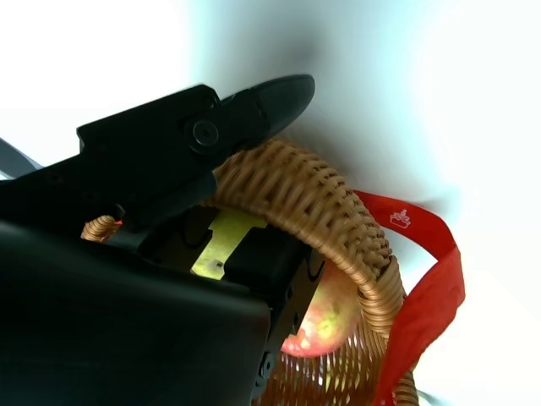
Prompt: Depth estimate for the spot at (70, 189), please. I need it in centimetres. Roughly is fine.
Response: Approximately 7 cm

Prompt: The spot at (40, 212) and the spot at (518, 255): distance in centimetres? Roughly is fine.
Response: Approximately 26 cm

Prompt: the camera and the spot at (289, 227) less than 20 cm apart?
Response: Yes

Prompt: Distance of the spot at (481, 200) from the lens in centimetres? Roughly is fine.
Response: Approximately 19 cm

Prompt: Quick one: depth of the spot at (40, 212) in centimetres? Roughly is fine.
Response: Approximately 7 cm

